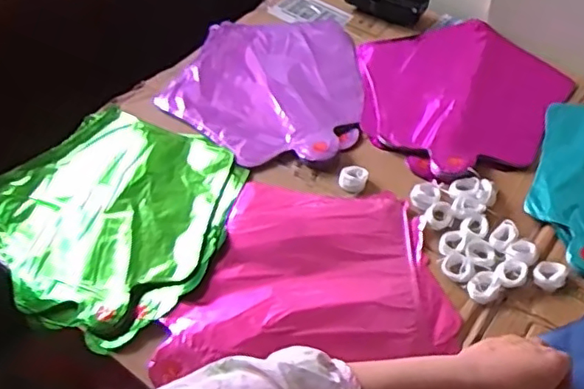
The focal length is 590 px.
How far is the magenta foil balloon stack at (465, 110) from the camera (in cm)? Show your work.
Edge pixels: (363, 88), (574, 88)
Actual size ~ 23.8 cm
Size in pixels = 574 - 363 = 211 px
Depth = focal length * actual size / size in pixels = 590 * 23.8 / 211 = 66.5 cm
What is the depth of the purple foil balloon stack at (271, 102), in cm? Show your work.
Edge pixels: (153, 98), (364, 98)
Actual size ~ 24.3 cm
Size in pixels = 364 - 153 = 211 px
Depth = focal length * actual size / size in pixels = 590 * 24.3 / 211 = 67.9 cm
